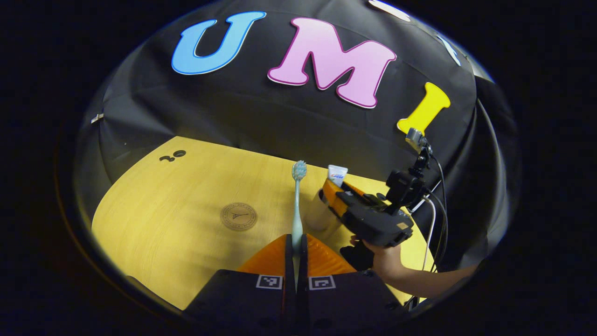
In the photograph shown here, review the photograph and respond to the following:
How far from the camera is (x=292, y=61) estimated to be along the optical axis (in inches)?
12.80

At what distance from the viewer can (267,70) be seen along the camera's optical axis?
343mm

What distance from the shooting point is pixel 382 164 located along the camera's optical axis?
0.62m

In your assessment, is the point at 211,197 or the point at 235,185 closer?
the point at 211,197

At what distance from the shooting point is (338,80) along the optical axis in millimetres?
380

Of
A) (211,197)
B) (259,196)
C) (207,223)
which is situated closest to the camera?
(207,223)

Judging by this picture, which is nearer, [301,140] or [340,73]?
[340,73]

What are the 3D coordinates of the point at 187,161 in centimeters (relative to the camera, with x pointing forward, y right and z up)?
(42.8, -39.3, 4.1)

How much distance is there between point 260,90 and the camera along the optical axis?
39.6 cm

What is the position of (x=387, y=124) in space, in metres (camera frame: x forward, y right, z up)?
(0.479, 0.350, 0.209)

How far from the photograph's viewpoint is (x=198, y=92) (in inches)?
14.37

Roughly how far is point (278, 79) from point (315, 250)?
0.47m

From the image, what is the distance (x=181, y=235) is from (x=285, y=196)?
0.32m

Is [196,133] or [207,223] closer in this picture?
[207,223]

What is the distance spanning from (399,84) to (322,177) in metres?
0.52

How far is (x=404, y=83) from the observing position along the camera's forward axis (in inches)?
13.70

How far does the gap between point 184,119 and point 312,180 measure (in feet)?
1.93

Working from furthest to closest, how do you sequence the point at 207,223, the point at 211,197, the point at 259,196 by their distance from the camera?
the point at 259,196 > the point at 211,197 > the point at 207,223

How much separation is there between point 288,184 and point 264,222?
7.47 inches

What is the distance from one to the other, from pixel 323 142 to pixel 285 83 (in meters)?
0.29

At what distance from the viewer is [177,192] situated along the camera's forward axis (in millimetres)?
312

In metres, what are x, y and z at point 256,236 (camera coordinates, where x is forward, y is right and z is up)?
(0.294, -0.091, -0.163)

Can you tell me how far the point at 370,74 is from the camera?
0.35 meters
